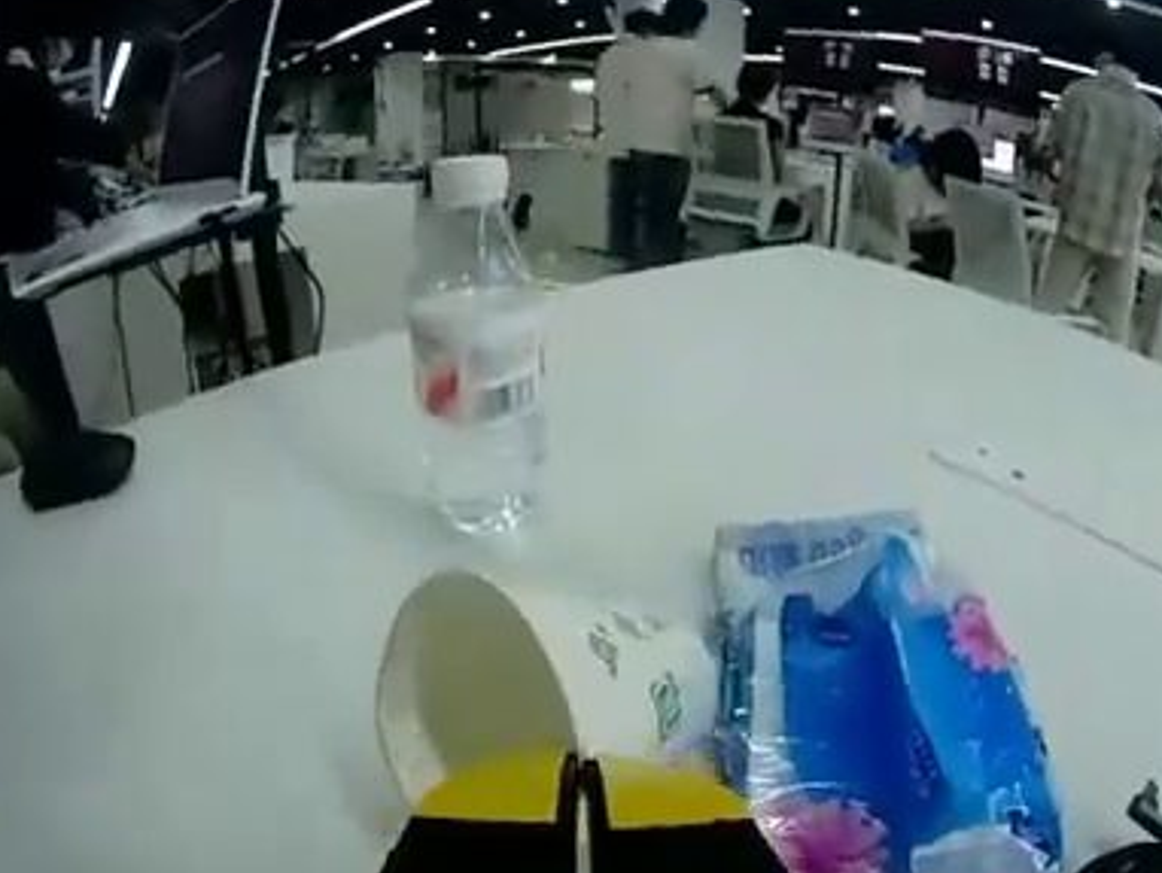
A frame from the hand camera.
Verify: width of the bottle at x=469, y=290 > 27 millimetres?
Yes.
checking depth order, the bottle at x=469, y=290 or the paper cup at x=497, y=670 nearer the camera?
The paper cup.
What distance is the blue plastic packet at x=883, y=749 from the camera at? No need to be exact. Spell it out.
One hundred sixty-two millimetres.
